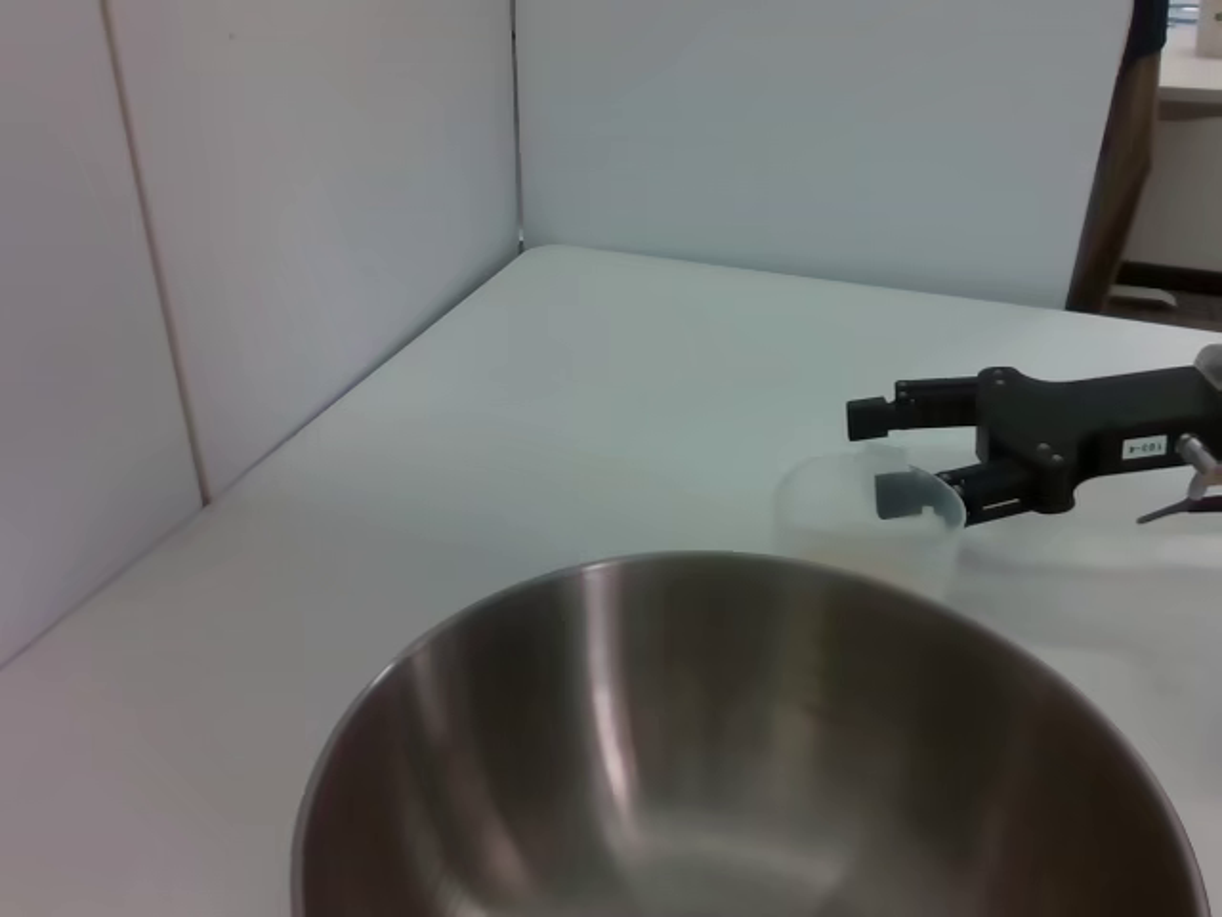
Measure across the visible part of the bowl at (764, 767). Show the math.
Physical span ≈ 20.9 cm
Opposite edges: (333, 734), (1119, 734)
Span in the image = 1119 − 333 = 786 px
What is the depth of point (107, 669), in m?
0.47
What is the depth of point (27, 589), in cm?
47.9
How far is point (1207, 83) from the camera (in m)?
1.44
